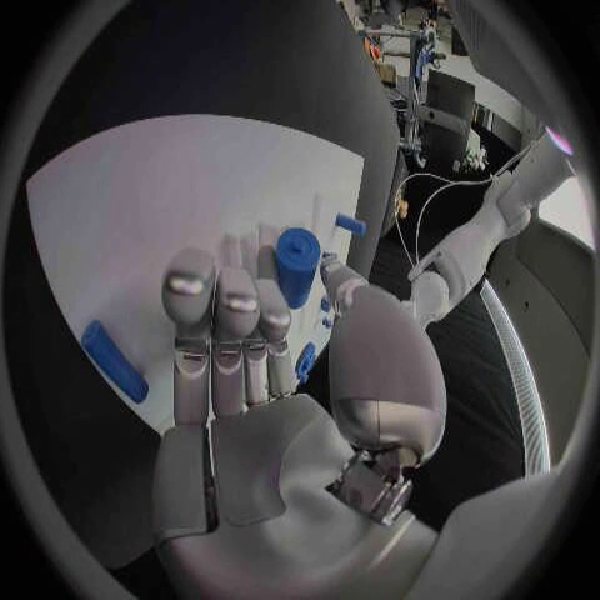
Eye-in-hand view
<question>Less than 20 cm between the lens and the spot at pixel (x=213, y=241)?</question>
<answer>Yes</answer>
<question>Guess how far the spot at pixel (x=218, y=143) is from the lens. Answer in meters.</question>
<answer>Approximately 0.081 m</answer>
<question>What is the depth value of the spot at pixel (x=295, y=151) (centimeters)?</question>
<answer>Approximately 13.1 cm</answer>
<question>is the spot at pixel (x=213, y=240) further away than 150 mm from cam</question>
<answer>No</answer>
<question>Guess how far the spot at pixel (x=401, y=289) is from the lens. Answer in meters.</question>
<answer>Approximately 1.553 m</answer>
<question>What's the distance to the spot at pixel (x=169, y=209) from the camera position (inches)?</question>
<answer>Approximately 2.9 in</answer>
